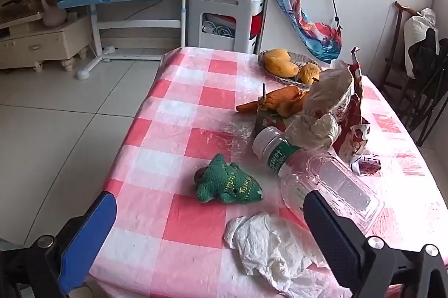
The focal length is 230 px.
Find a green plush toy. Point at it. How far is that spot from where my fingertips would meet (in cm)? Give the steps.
Where the fingertips would meet: at (207, 188), depth ≈ 13.1 cm
Green plush toy: at (229, 181), depth ≈ 22.8 cm
Ahead = object depth - fingertip depth = 22.8 - 13.1 = 9.7 cm
Right of the fingertips ≈ 2.1 cm
Down from the fingertips ≈ 1.8 cm
Distance = sqrt(ahead^2 + right^2 + down^2) = sqrt(9.7^2 + 2.1^2 + 1.8^2) = 10.1 cm
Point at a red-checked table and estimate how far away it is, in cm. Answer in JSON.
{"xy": [180, 116], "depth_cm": 33.9}
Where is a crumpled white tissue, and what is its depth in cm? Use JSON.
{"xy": [271, 252], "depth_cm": 19.2}
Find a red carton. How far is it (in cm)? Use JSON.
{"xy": [350, 119], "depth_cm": 20.8}
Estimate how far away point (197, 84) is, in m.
0.410
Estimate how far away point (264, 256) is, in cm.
18.9
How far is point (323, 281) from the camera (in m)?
0.165
